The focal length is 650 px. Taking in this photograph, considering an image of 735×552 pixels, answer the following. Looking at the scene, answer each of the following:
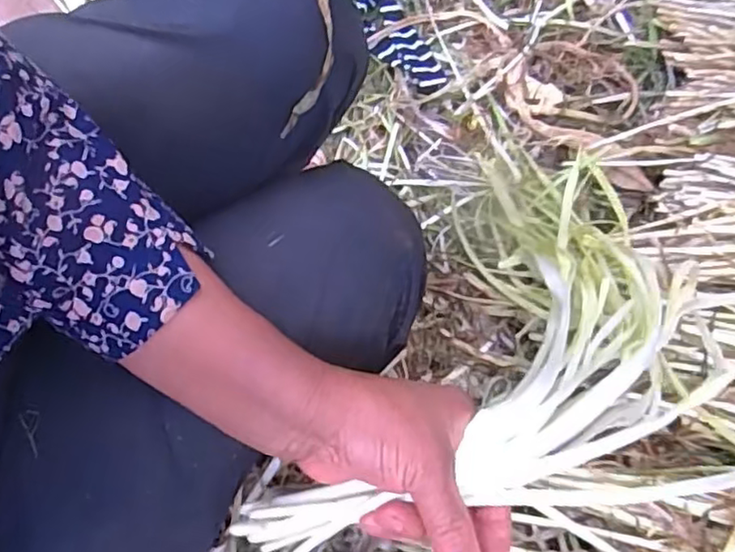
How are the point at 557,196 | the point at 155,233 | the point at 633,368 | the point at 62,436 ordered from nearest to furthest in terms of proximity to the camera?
the point at 155,233 < the point at 62,436 < the point at 633,368 < the point at 557,196

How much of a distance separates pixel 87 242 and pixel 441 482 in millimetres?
194

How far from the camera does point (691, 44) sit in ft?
2.176

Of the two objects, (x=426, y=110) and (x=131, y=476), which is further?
(x=426, y=110)

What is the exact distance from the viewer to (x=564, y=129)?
0.664 meters

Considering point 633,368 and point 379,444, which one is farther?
point 633,368

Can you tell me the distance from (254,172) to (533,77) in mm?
429

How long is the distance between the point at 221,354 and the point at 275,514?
0.099 meters

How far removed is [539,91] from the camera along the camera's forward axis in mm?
658

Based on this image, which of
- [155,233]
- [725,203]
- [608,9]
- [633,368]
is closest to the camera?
[155,233]

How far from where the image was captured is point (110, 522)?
32.0 centimetres

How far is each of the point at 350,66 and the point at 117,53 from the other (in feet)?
0.404

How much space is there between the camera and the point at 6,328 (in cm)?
31.6

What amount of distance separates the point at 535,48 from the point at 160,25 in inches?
18.46

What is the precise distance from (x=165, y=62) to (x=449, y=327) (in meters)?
0.388

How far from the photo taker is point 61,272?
277 mm

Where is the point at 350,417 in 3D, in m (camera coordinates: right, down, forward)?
(-0.010, 0.064, 0.309)

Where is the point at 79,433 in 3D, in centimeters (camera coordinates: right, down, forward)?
(-14.9, 8.1, 32.8)

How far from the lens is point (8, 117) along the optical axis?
249mm

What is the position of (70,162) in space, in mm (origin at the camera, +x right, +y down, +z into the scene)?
(-135, -51, 274)

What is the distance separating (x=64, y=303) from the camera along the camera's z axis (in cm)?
28.6

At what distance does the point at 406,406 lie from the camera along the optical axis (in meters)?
0.319
